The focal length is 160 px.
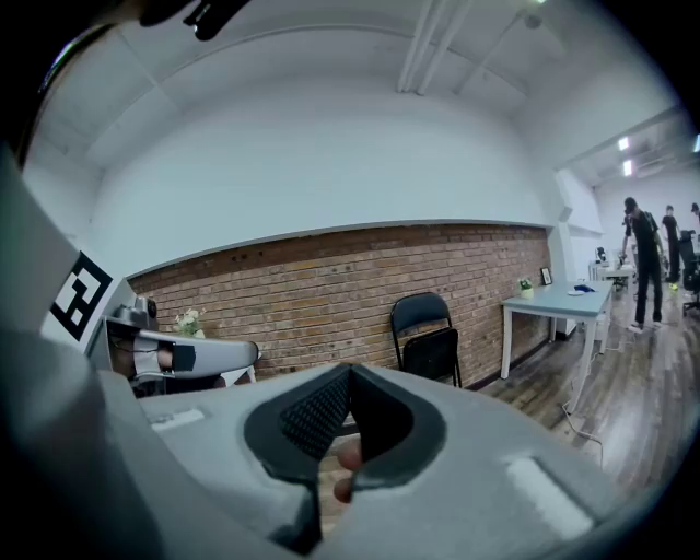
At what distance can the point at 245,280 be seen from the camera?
946 millimetres

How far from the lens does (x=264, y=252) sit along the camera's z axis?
0.964 metres

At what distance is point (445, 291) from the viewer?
109.2 cm

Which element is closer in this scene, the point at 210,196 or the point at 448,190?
the point at 210,196

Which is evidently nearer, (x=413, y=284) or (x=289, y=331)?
(x=289, y=331)

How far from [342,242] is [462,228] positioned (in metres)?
0.934

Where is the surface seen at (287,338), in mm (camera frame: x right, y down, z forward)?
(-408, 356, 962)

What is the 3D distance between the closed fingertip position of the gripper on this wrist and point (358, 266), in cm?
93.2

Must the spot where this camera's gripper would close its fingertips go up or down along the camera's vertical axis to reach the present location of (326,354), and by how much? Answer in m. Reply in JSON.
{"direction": "down", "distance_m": 0.410}

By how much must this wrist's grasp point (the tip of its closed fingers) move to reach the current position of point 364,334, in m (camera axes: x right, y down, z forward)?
(0.081, 0.281, 0.910)

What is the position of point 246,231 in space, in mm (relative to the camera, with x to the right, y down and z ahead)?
(-601, -282, 828)

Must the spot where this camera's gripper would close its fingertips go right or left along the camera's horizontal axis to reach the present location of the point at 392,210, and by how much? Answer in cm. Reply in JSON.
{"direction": "right", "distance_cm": 23.7}

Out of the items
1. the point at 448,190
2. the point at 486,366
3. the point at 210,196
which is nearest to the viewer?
the point at 210,196

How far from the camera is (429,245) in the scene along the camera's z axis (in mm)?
1088

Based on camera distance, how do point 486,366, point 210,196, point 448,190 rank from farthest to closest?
1. point 486,366
2. point 448,190
3. point 210,196

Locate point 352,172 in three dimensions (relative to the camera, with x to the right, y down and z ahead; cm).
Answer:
(-0.1, -66.2, 90.6)

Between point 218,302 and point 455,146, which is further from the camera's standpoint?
point 455,146

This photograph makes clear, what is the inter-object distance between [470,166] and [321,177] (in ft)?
3.909

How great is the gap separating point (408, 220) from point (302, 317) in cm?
87.1

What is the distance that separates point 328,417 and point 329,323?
944mm

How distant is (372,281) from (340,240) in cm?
32.7

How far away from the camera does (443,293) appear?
3.571 feet

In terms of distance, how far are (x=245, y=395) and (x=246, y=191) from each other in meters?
1.137

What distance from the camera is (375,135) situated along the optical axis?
93.5 centimetres

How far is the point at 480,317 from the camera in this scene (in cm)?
112.5

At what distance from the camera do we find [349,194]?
89.8 cm

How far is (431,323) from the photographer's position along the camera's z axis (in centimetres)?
107.0
